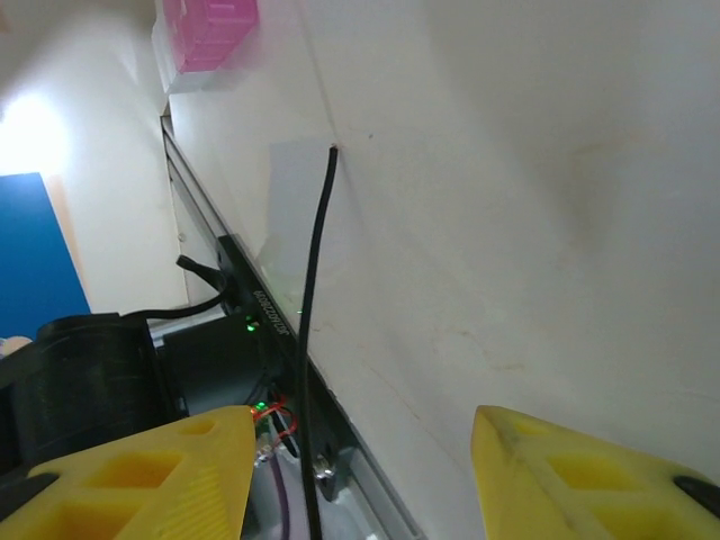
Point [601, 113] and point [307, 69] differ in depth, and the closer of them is point [601, 113].
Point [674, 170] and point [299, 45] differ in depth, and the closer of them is point [674, 170].
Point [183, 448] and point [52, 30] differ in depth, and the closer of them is point [183, 448].
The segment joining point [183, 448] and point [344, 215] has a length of 11.3 cm.
